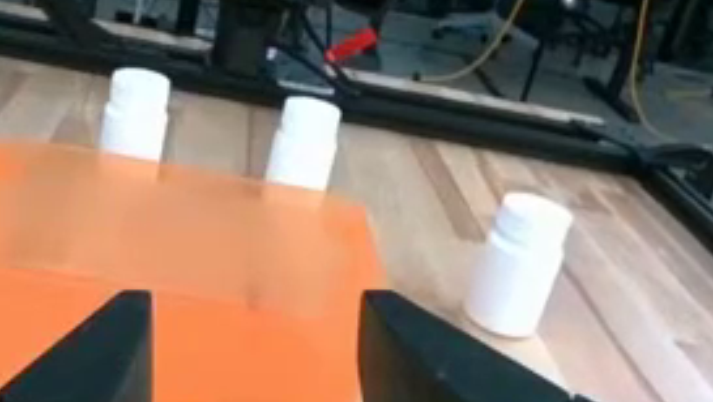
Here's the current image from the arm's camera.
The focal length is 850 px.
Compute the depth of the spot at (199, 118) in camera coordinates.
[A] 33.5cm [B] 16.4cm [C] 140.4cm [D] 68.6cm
D
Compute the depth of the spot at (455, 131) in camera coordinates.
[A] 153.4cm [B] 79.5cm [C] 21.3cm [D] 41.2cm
B
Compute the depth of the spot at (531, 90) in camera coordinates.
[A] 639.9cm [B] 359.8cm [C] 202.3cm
B
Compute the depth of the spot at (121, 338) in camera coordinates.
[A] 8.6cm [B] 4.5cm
A
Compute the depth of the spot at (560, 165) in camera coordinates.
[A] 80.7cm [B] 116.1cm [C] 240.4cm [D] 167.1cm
A
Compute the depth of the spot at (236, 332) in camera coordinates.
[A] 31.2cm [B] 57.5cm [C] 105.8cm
A
